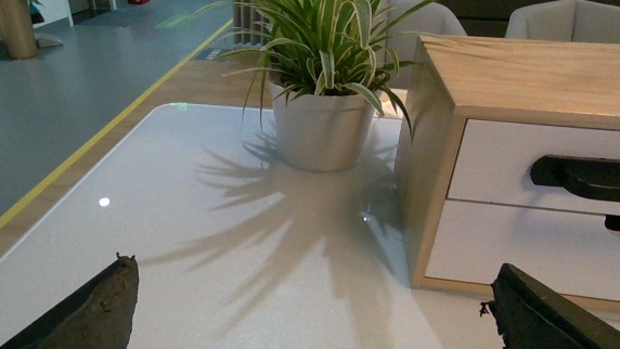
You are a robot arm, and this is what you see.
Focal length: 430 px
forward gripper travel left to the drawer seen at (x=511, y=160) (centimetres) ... 24.6
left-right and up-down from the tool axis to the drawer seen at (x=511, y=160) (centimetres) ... right: 19.3, then down: 9.5
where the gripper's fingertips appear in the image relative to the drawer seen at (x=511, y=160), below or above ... below
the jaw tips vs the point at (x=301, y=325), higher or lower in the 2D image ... higher
